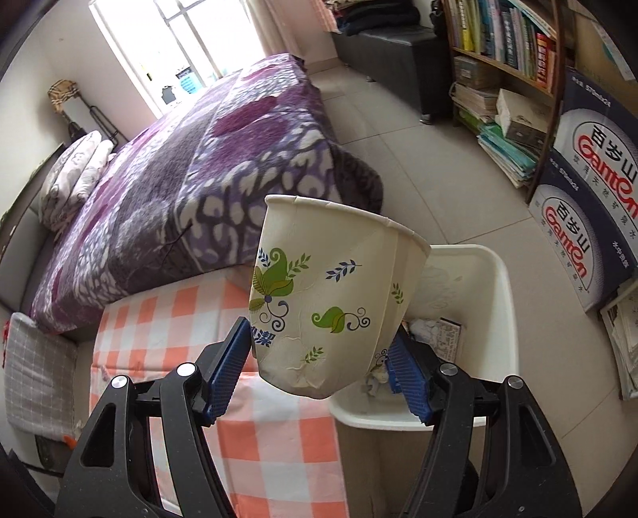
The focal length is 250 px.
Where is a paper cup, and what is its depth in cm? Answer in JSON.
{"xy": [337, 272], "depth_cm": 8.4}
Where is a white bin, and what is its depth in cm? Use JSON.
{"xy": [463, 285], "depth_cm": 33.9}
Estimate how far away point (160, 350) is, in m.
0.326
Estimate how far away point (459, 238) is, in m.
0.567
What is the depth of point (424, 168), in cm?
73.0
